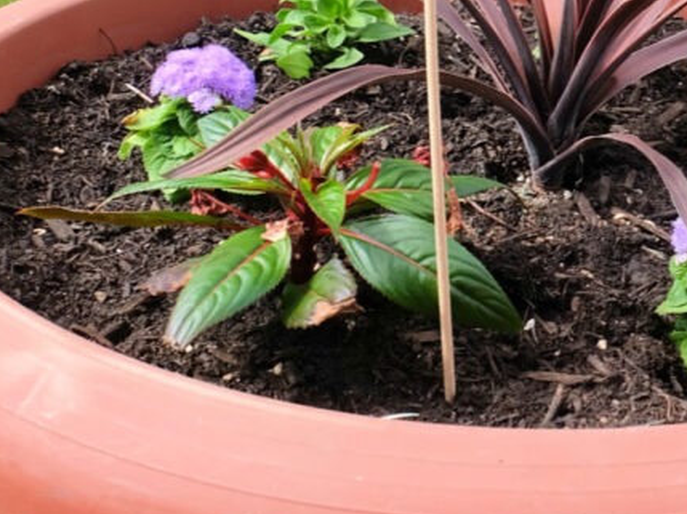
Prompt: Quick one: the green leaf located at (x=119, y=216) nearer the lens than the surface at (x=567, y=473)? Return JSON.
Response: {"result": false}

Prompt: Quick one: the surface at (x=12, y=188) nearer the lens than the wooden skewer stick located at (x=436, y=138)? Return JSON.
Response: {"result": false}

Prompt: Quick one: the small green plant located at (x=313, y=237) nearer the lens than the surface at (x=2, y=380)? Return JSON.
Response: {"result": false}

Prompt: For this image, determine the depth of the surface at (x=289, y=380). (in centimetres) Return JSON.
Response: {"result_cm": 73.7}

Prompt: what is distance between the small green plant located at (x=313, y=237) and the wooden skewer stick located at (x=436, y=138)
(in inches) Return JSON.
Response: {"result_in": 4.3}

